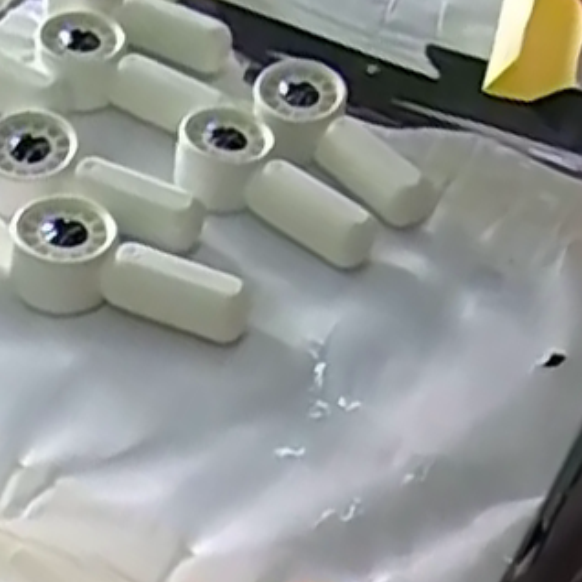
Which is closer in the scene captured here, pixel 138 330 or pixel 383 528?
pixel 383 528

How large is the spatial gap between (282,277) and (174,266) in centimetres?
6.6

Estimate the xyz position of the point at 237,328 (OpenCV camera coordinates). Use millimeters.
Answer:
(-24, 17, 547)

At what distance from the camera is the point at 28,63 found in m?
0.65

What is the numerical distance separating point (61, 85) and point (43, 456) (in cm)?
22.3

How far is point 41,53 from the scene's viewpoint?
2.146 feet

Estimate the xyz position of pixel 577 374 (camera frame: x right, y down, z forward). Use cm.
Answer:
(12.9, 3.7, 54.8)

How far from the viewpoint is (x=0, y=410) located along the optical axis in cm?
51.2

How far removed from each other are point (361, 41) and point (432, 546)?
0.35 meters

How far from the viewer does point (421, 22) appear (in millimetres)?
744

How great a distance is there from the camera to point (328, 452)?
515 millimetres

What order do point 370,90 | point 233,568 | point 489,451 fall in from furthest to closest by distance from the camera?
point 370,90 > point 489,451 > point 233,568

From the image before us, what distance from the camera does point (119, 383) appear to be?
528mm

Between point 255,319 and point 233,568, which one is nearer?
point 233,568

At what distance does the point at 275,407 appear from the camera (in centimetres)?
53.1

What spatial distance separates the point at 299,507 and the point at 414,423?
66 millimetres

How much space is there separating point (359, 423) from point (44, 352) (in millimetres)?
141

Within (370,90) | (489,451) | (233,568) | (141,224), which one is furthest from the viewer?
(370,90)

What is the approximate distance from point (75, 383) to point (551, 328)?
0.22 metres

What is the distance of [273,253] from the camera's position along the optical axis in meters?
0.60

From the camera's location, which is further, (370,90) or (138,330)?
(370,90)

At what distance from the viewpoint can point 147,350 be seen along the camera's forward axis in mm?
544

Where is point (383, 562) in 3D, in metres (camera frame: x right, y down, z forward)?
(0.036, 0.107, 0.479)
